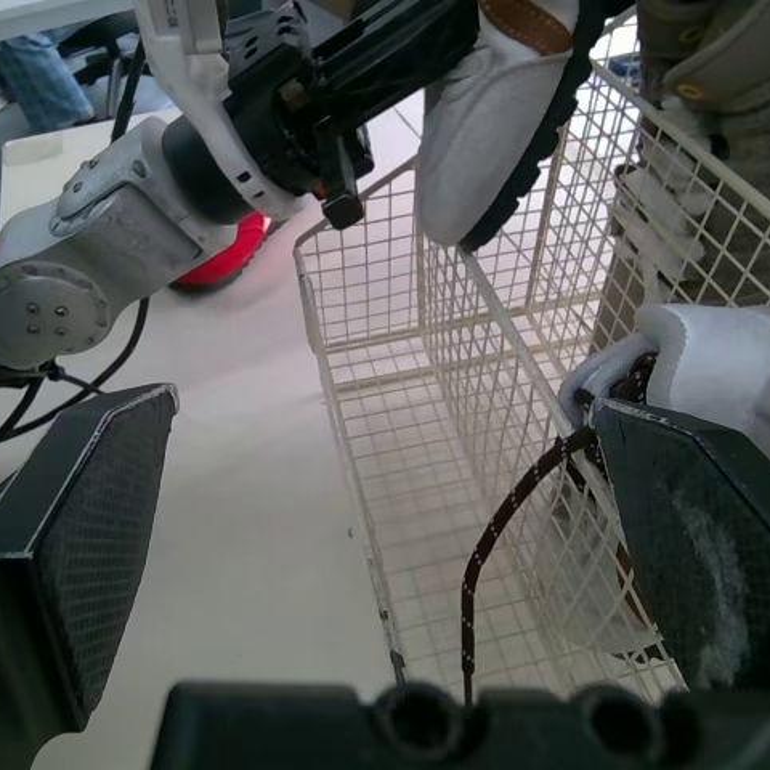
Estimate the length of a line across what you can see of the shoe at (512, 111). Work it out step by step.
True size: about 3.9 cm
Edge pixels: (446, 77), (557, 135)
Apparent size = sqrt((557 - 446)^2 + (135 - 77)^2) = 125 px
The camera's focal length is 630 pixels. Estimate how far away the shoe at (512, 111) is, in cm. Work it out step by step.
Distance = focal length * true size / apparent size = 630 * 3.9 / 125 = 19.7 cm
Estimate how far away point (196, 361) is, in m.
0.414
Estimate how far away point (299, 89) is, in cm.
20.5
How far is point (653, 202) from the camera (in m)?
0.243
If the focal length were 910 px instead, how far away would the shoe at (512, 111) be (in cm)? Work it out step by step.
Distance = focal length * true size / apparent size = 910 * 3.9 / 125 = 28.4 cm
